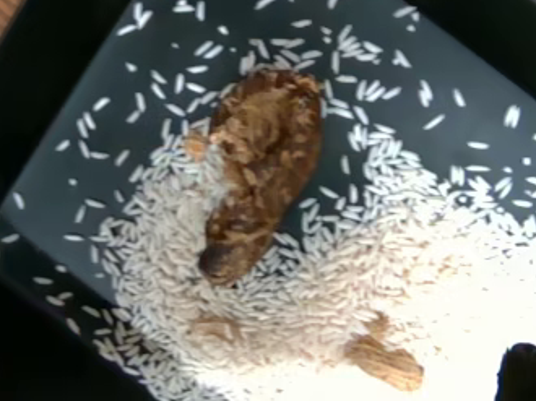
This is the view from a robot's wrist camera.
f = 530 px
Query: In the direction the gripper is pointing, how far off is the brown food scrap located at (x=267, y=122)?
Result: 3.0 in
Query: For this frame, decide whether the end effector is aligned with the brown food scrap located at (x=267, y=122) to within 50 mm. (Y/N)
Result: Y
